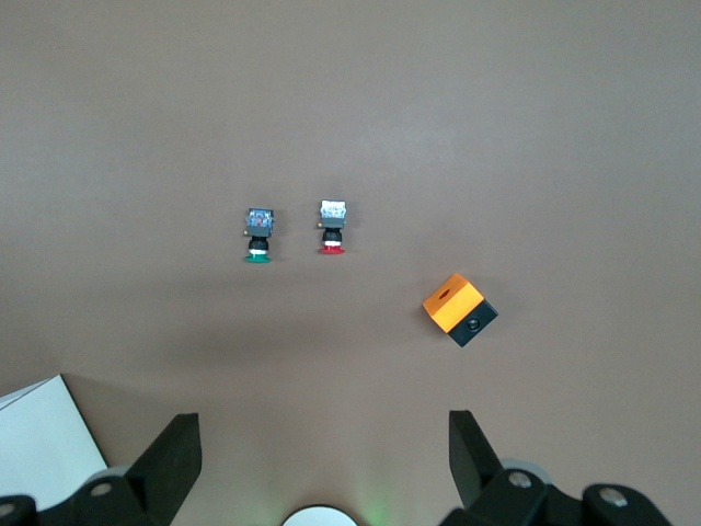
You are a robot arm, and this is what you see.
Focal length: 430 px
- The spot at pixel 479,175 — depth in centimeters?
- 63.4 centimeters
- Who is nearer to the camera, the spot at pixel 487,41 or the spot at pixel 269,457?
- The spot at pixel 487,41
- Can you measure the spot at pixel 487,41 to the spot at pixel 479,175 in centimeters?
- 18.9 centimeters
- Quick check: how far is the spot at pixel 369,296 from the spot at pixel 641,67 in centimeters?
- 51.9 centimeters
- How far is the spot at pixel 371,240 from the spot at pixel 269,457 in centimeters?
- 40.2 centimeters
